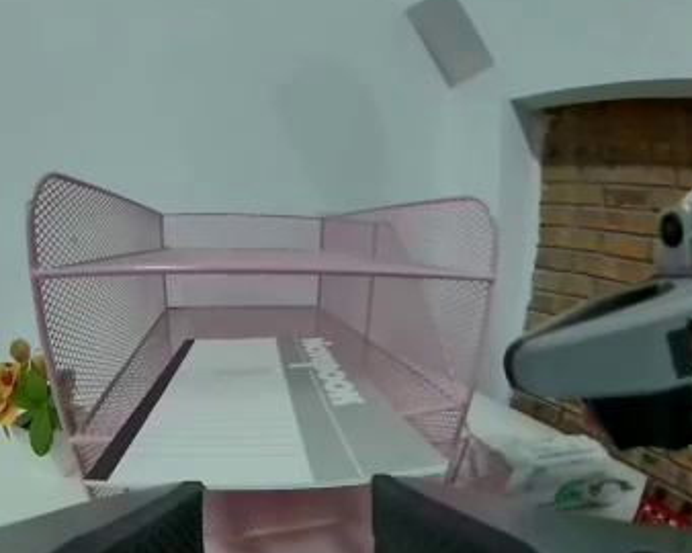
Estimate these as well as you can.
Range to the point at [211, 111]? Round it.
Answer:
Approx. 47 cm
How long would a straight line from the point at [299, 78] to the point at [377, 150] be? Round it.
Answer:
Approx. 22 cm
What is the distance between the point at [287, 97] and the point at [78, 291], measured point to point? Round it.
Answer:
Approx. 55 cm
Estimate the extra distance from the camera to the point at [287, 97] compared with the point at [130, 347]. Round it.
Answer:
Approx. 36 cm
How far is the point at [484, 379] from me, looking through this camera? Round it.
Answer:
Approx. 79 cm
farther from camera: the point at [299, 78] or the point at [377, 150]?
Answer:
The point at [377, 150]
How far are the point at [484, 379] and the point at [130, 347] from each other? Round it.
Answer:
Approx. 84 cm
